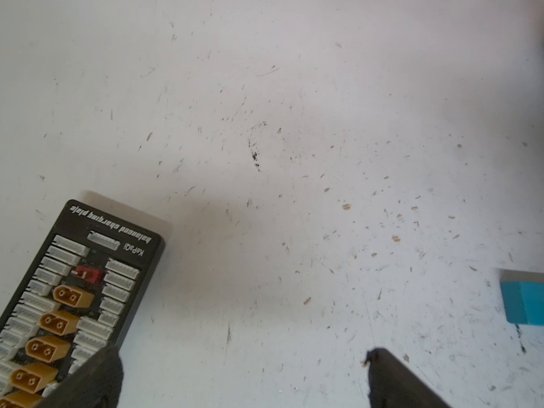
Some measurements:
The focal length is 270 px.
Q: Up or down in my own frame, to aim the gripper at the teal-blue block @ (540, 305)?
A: down
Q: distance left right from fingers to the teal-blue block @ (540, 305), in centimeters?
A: 22.1 to the right
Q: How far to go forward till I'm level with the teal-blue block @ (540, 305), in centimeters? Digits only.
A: 8.5
